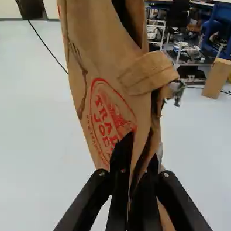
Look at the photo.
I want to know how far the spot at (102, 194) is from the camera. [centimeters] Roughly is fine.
about 12 cm

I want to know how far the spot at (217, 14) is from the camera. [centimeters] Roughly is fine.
about 172 cm

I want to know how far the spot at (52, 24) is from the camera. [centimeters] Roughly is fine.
about 521 cm

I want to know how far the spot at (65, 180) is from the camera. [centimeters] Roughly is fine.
about 104 cm

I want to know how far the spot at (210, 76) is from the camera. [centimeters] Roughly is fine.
about 156 cm

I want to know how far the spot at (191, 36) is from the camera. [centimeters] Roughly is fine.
about 367 cm

